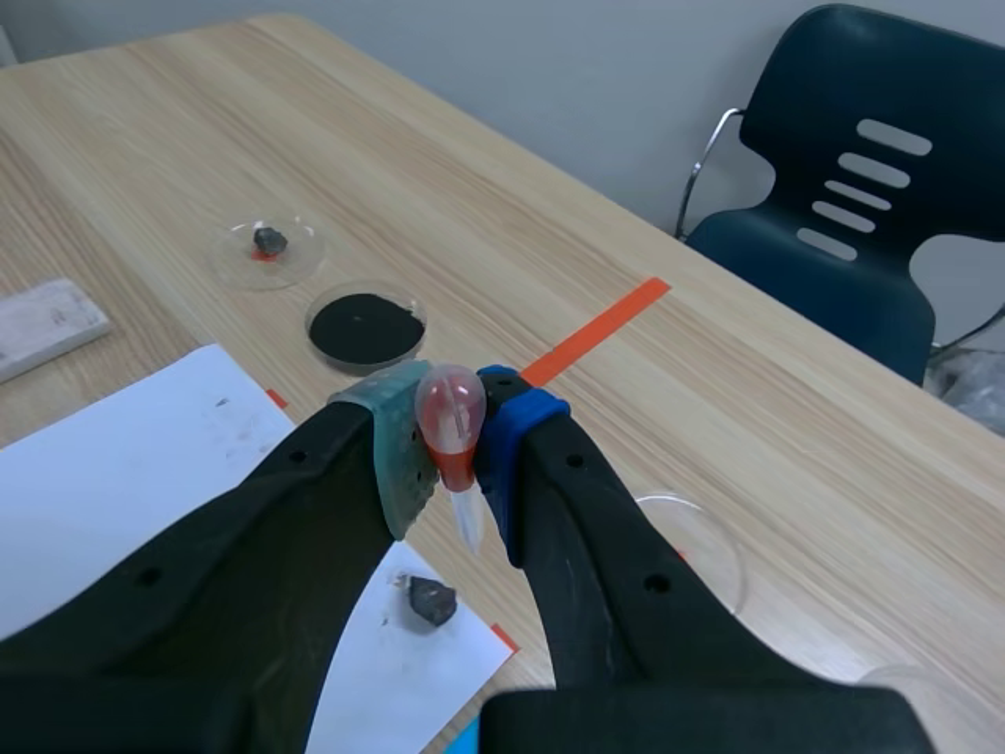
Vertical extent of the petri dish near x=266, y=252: 0.7 inches.
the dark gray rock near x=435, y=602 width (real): 1.0 inches.
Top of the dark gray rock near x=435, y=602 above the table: 0.8 inches.
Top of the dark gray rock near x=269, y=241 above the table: 0.8 inches.
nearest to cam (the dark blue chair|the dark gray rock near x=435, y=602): The dark gray rock.
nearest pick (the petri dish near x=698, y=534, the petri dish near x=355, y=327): The petri dish near x=698, y=534.
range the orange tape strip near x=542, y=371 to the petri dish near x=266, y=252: 9.7 inches.
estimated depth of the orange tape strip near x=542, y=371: 18.2 inches.
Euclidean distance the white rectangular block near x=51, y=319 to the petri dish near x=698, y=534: 18.1 inches.
